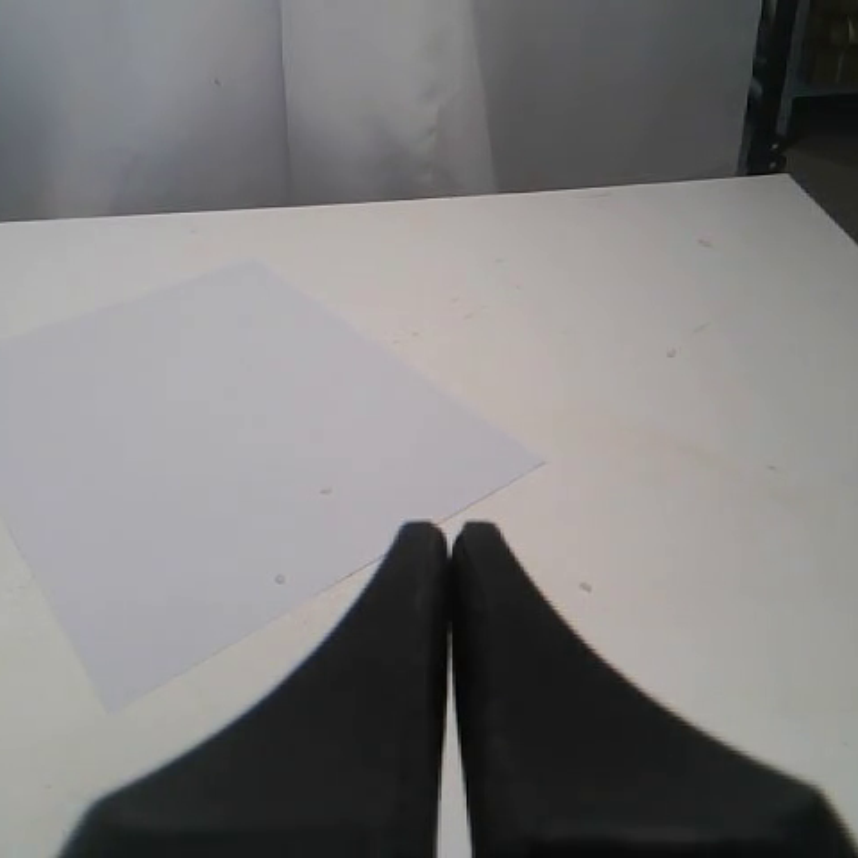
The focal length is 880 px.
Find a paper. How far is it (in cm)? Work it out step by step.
Location: (197, 451)
Edge pixels: (16, 542), (375, 345)
Size in the image = √((375 - 16)² + (542 - 345)²) = 409 px
Real size ≈ 20.7 cm
Distance = focal length × real size / size in the image = 880 × 20.7 / 409 = 44.5 cm
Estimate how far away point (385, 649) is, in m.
0.082
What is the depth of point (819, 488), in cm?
38.9
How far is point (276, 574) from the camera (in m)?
0.356
